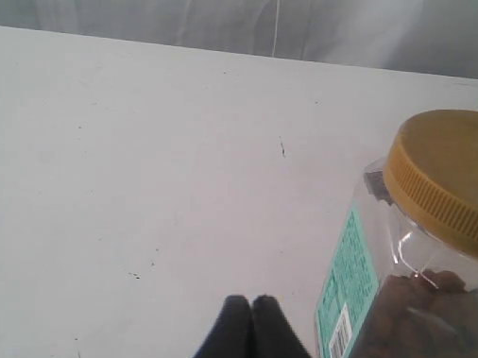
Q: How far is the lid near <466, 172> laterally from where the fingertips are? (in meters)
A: That's 0.084 m to the right.
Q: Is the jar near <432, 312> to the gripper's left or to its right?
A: right
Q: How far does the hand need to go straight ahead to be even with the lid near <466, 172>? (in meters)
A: Roughly 0.074 m ahead of the tips.
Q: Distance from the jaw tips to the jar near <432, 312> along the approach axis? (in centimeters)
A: I'd say 6.0 cm.
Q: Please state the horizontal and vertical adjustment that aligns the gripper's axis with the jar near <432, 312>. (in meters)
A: Move 0.073 m to the right and 0.034 m down.
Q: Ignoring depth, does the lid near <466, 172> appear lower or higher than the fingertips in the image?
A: In the image, the lid near <466, 172> appears higher than the fingertips.
